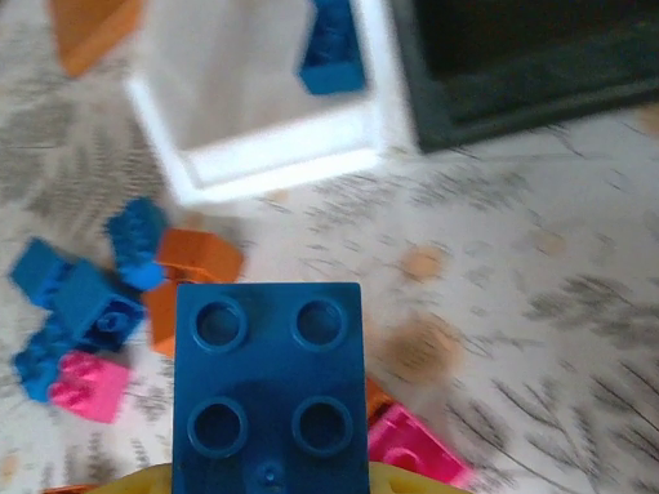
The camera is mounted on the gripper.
| the pink brick located at x=92, y=383 grip opening (centimeters) | 3.6 |
| depth order the orange-brown lego located at x=92, y=18 vs the pink brick located at x=92, y=383 - farther | orange-brown lego |
| dist the pink brick located at x=92, y=383 to the orange-brown lego located at x=92, y=18 (centimeters) | 31.1 |
